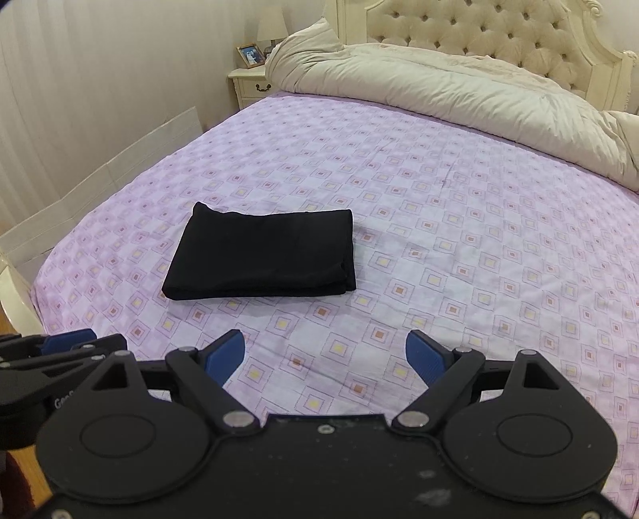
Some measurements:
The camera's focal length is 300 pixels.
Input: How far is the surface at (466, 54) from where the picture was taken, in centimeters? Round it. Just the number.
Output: 112
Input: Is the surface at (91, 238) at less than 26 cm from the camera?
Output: no
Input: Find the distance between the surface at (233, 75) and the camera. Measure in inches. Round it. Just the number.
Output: 58
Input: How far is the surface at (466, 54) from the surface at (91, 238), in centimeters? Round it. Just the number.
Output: 177
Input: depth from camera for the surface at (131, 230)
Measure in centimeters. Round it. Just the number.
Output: 55
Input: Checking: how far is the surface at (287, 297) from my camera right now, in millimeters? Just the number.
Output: 424
